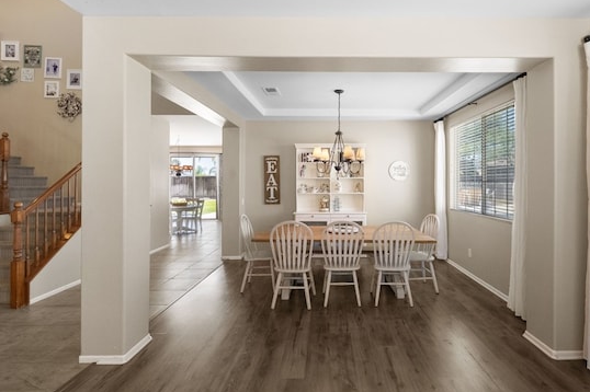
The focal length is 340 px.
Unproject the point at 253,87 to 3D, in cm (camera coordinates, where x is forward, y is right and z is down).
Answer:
(465, -56, -150)

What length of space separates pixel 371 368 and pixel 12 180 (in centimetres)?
572

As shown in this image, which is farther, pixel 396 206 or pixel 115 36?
pixel 396 206

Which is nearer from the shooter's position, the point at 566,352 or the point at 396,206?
the point at 566,352

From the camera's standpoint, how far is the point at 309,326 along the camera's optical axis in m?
3.24

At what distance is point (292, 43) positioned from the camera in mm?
2586

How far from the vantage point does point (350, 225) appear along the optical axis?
392 cm

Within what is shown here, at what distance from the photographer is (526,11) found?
2.38m

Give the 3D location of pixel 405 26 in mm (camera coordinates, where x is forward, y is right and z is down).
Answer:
(2529, 854, -1311)

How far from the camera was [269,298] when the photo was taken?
4.11 metres

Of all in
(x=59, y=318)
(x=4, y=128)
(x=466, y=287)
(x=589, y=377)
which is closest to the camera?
(x=589, y=377)

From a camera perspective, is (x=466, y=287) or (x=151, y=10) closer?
(x=151, y=10)

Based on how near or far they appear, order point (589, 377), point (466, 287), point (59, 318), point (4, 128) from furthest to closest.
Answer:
point (4, 128) → point (466, 287) → point (59, 318) → point (589, 377)

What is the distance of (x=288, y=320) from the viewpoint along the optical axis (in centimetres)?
341

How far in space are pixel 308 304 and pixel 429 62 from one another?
263 centimetres

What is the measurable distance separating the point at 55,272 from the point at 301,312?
3.22m

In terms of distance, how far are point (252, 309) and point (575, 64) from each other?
3680mm

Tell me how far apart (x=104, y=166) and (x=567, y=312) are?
3.70m

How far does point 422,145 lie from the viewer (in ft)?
20.6

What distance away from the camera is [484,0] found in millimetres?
2239

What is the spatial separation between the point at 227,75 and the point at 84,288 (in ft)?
8.35

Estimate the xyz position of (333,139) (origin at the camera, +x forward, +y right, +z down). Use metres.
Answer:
(6.36, 0.75, -1.07)

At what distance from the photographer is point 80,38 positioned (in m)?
5.80
